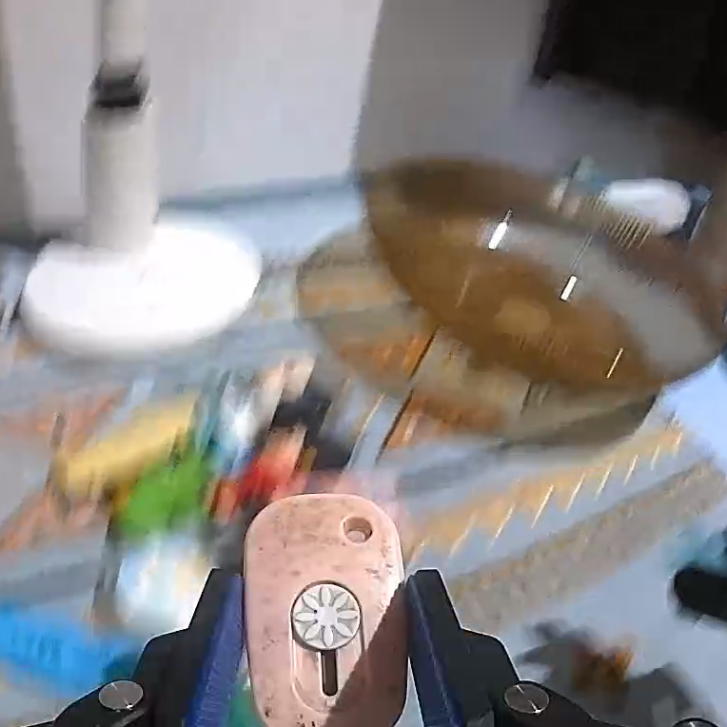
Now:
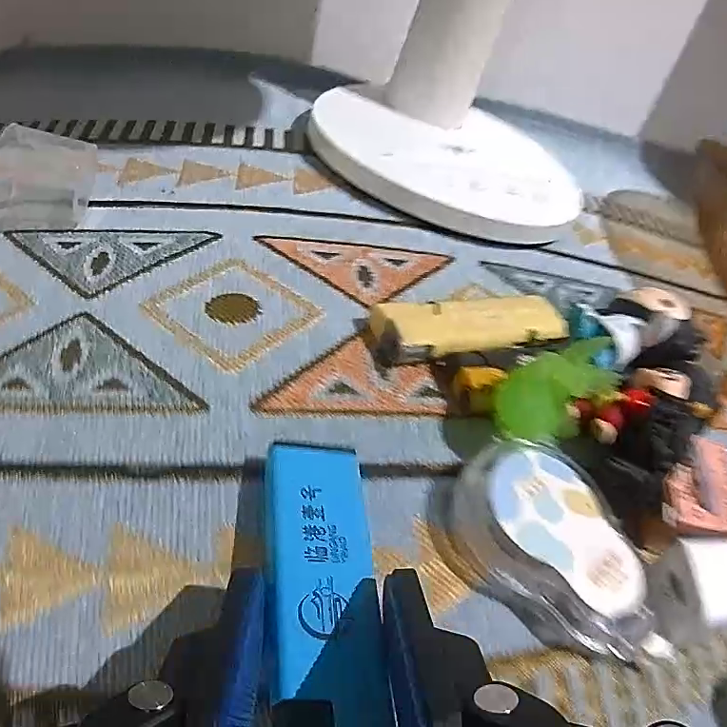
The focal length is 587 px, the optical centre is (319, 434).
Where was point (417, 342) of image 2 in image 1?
[81, 476]
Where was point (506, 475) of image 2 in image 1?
[132, 567]
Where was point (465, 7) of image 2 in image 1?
[118, 146]
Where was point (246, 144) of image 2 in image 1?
out of view
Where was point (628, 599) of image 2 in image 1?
hidden
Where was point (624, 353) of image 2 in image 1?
[241, 432]
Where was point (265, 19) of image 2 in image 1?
out of view
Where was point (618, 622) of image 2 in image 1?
hidden
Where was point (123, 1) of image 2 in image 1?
out of view
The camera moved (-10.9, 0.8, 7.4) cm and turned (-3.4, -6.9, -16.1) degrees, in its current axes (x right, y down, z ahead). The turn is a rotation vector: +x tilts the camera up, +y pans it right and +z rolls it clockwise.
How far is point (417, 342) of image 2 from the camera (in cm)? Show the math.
Match in image 1: (81, 476)
Lens distortion: too large to triangulate
Depth ≈ 18.8 cm
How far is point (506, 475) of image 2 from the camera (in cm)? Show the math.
Match in image 1: (132, 567)
Lens distortion: too large to triangulate
Depth ≈ 15.6 cm
